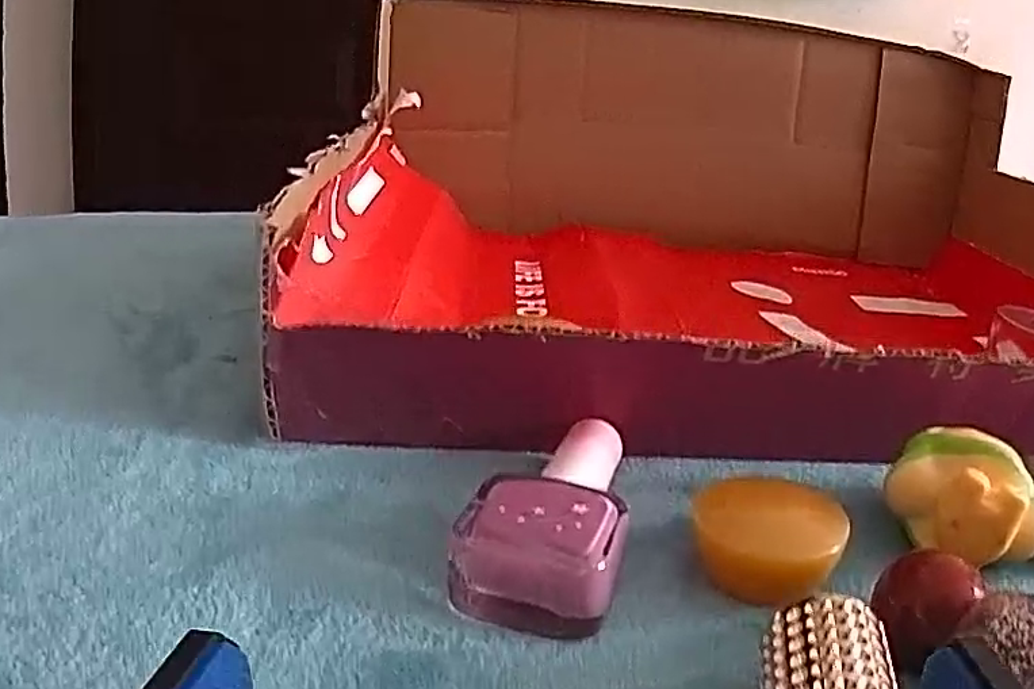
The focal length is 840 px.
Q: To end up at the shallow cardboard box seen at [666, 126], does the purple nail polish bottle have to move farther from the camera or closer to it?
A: farther
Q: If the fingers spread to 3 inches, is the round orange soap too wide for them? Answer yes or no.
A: no
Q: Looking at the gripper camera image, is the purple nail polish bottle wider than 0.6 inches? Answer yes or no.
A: yes
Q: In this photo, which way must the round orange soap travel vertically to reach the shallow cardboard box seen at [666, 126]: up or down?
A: up
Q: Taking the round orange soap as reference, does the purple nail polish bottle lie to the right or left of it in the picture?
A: left
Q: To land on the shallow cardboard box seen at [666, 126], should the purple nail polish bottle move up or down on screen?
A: up
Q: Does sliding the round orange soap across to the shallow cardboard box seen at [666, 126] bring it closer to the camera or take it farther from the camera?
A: farther
